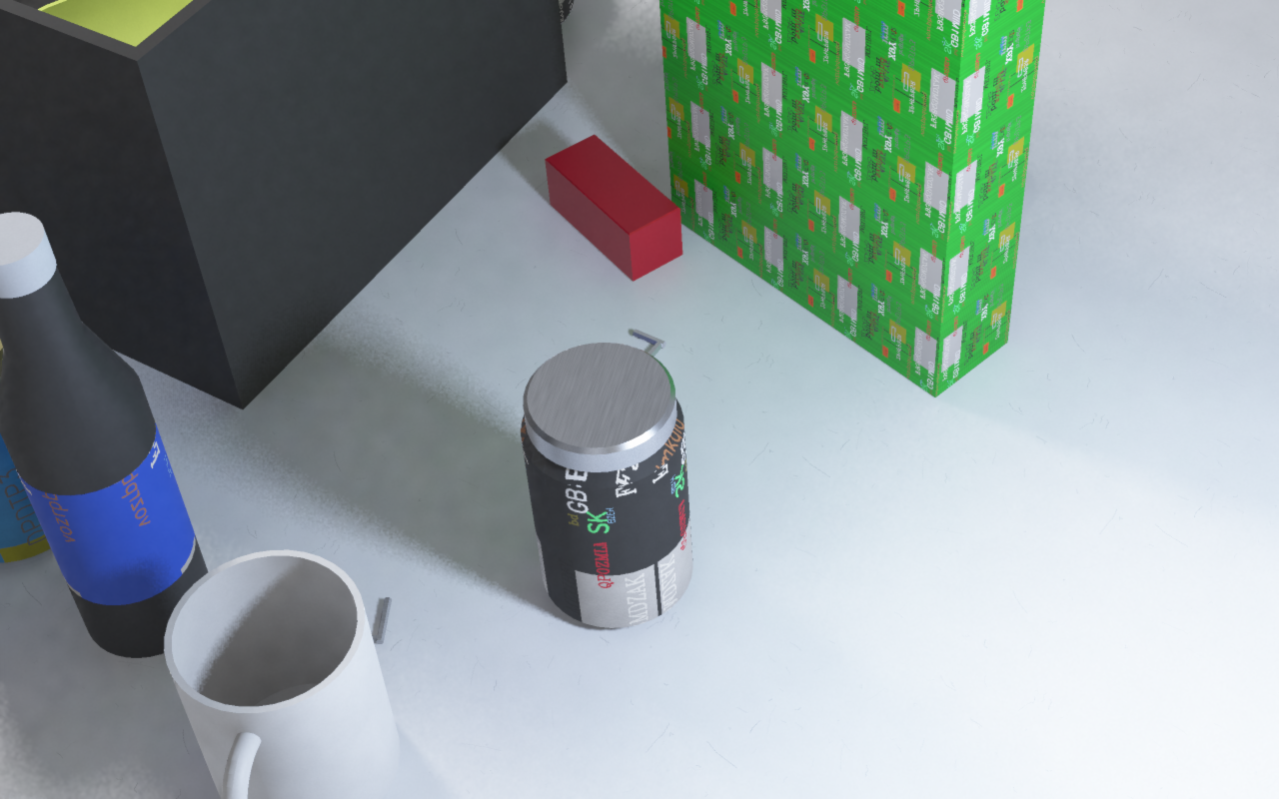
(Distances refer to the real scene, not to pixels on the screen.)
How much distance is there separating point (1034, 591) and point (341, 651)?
0.31m

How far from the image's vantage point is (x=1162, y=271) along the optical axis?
103.2 cm

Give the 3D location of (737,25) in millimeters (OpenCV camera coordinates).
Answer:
(47, -177, 937)

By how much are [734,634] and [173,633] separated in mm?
250

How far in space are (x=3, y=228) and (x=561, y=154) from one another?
1.246ft

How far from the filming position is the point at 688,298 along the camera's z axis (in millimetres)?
1039

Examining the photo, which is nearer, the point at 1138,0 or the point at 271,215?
the point at 271,215

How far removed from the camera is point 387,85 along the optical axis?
1.01m

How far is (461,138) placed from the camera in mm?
1089

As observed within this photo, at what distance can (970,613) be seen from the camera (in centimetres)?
89.0

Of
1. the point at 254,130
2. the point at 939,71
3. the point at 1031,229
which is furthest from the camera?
the point at 1031,229

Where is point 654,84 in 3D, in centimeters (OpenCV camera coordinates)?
(0.9, -18.5, 116.3)

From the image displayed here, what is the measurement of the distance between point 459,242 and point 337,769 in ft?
1.19

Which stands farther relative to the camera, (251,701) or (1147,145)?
(1147,145)

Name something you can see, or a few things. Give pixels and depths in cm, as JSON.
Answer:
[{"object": "bottle", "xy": [89, 455], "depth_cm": 80.2}, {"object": "block", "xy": [615, 207], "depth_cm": 103.9}]

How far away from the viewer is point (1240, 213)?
3.471ft

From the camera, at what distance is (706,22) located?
95.5 centimetres

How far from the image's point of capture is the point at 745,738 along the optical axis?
0.85m
